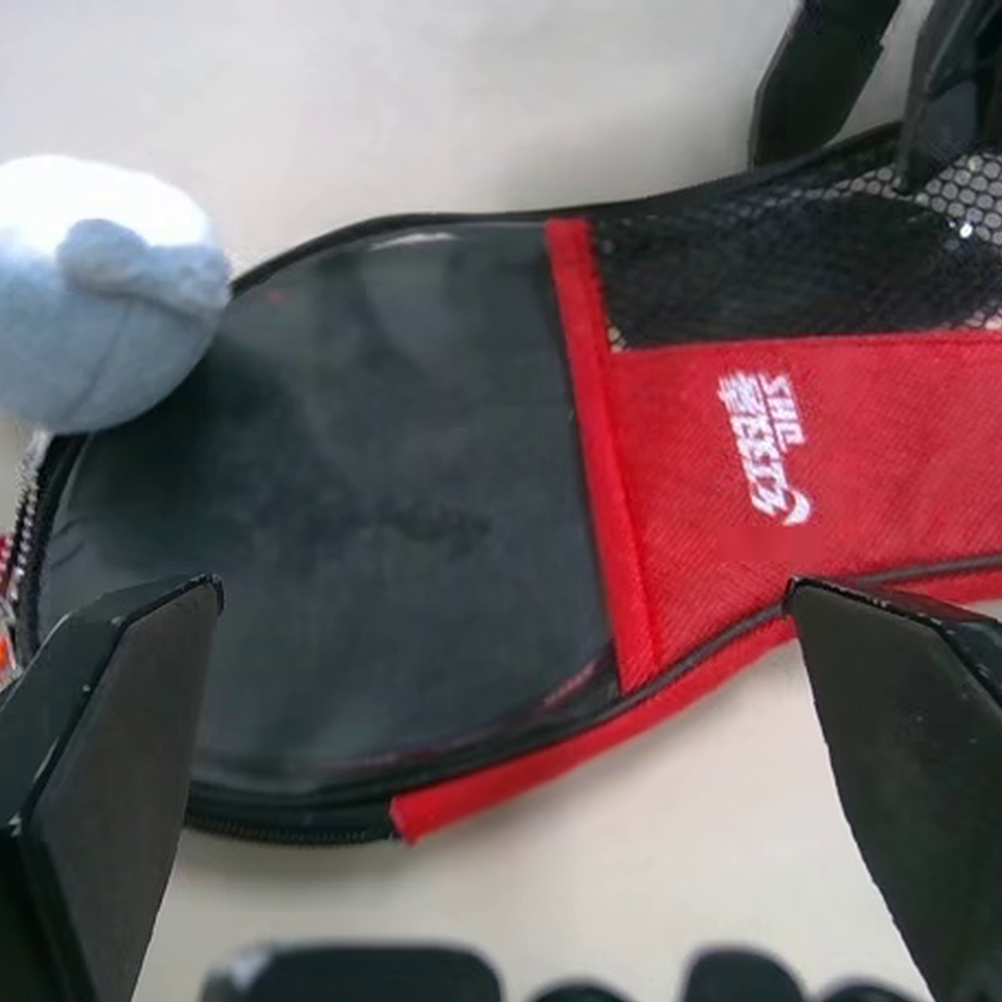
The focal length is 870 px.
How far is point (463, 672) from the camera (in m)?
0.178
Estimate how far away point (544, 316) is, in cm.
21.9
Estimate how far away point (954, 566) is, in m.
0.174
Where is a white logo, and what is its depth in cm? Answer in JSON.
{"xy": [766, 446], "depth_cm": 19.0}
